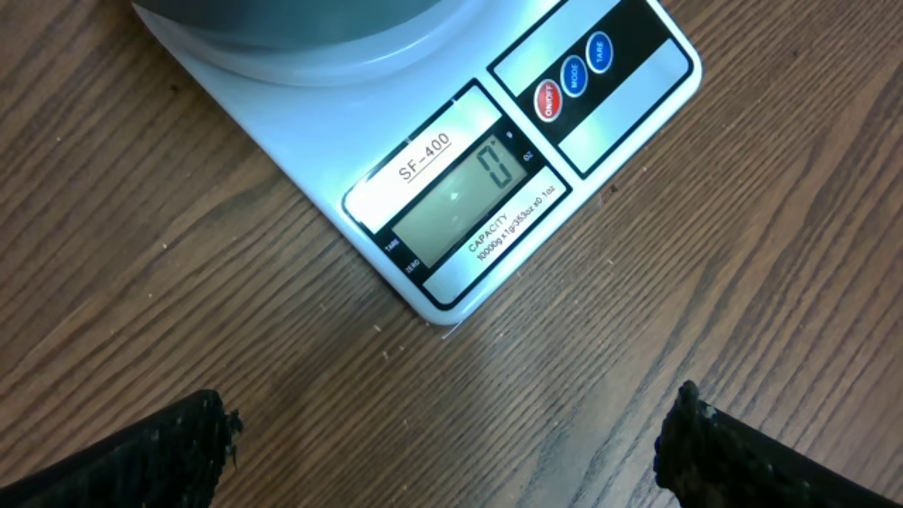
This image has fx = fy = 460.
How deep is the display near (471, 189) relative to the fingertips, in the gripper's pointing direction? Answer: 3.5 inches
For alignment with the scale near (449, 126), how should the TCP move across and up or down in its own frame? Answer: left by 0.0 inches; up by 1.6 inches
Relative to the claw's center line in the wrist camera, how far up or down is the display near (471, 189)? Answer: up by 0.8 inches
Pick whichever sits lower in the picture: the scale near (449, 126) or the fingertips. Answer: the fingertips
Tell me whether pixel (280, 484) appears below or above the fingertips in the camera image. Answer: below
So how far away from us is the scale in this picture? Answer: 6.5 inches
